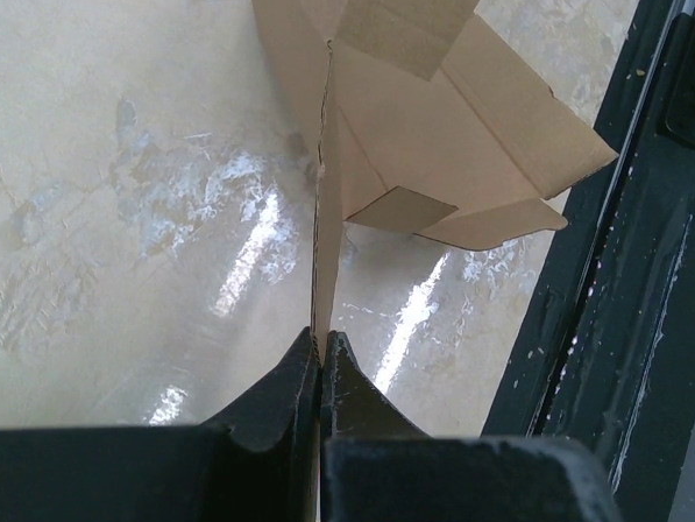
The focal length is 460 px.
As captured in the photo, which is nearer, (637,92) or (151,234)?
(151,234)

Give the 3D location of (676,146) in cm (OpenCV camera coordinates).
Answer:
(28.3, -9.8, 38.4)

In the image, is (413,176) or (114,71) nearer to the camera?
(413,176)

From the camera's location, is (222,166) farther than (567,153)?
Yes

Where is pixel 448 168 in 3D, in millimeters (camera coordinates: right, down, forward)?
(64, -59, 288)

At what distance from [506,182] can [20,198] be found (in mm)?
319

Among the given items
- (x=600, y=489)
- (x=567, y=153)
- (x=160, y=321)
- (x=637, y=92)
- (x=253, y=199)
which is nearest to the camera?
(x=600, y=489)

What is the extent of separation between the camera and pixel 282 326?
0.314 m

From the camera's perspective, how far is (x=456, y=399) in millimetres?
323

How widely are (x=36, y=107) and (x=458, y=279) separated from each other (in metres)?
0.323

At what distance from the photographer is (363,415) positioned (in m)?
0.079

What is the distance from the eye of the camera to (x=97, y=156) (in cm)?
31.4

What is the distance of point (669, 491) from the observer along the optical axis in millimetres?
326

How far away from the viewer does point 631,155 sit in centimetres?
38.1

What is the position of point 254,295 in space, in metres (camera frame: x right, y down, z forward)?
(-0.064, 0.024, 0.315)

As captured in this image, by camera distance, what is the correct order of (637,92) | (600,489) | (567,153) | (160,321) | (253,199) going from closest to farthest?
(600,489) → (567,153) → (160,321) → (253,199) → (637,92)

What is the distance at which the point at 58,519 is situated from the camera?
29mm

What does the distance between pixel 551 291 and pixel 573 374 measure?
6.4 cm

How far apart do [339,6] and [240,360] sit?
228 millimetres

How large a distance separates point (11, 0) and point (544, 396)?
0.482 metres

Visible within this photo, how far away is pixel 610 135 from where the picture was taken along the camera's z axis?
383 millimetres

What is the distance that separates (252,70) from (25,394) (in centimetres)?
26.9

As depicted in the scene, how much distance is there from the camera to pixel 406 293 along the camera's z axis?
33.2 cm
